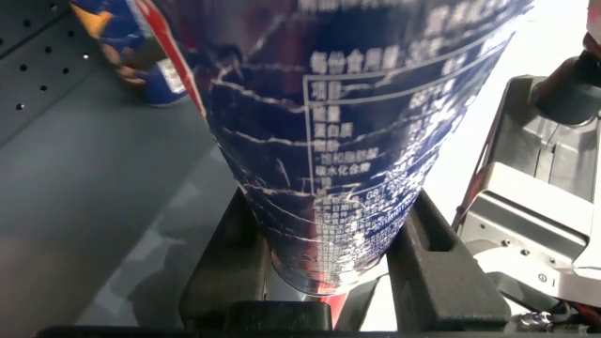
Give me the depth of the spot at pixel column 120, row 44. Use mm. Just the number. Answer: 200
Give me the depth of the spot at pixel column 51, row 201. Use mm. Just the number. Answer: 213
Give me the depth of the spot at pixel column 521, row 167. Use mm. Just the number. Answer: 401
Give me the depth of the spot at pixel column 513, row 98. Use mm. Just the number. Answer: 460
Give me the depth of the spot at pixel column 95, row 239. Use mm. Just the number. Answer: 208
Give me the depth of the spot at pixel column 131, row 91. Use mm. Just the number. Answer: 264
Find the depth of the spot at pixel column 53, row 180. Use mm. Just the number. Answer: 219
